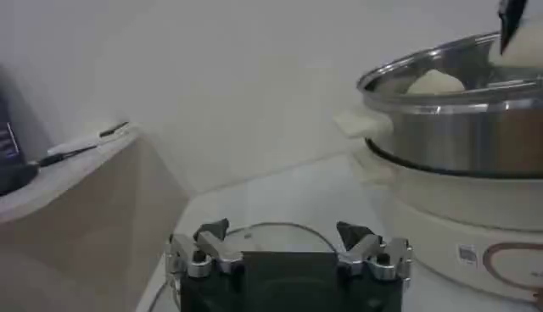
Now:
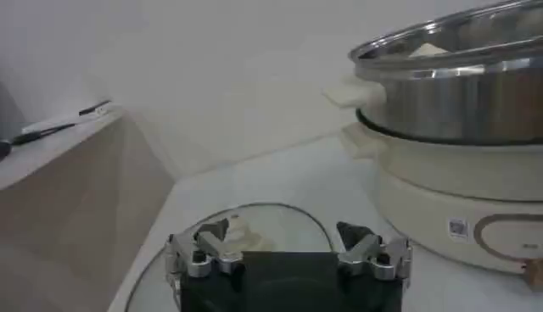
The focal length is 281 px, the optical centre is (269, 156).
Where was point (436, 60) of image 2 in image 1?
[440, 98]
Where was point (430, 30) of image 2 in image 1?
[436, 56]
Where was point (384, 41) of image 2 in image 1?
[391, 68]
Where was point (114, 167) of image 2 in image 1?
[131, 184]
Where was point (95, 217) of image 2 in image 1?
[111, 233]
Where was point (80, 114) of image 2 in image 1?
[100, 135]
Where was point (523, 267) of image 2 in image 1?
[534, 295]
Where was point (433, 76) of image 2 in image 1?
[438, 112]
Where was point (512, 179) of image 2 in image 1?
[518, 210]
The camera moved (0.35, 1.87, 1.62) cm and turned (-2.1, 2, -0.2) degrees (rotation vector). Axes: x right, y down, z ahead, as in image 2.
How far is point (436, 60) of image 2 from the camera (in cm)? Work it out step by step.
Same point in image 1: (440, 98)
Lens distortion: small
Corrected for the turn = (440, 98) rotated by (2.1, -2, 0.2) degrees = (428, 89)
Shift in y = 89 - 60 = 29 px
Pixels from centre = 89 - 156 = -67 px
Depth = (focal length * move down - pixels from centre * move ahead) / shift = (281 * 1.87 - (-67) * 1.62) / 29 = (525.47 - (-108.54)) / 29 = 634.01 / 29 = 21.9 cm
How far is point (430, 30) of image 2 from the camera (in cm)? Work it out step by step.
Same point in image 1: (436, 56)
Lens distortion: small
Corrected for the turn = (436, 56) rotated by (2.1, -2, 0.2) degrees = (426, 47)
Shift in y = 47 - 30 = 17 px
Pixels from centre = 47 - 156 = -109 px
Depth = (focal length * move down - pixels from centre * move ahead) / shift = (281 * 1.87 - (-109) * 1.62) / 17 = (525.47 - (-176.58)) / 17 = 702.05 / 17 = 41.3 cm
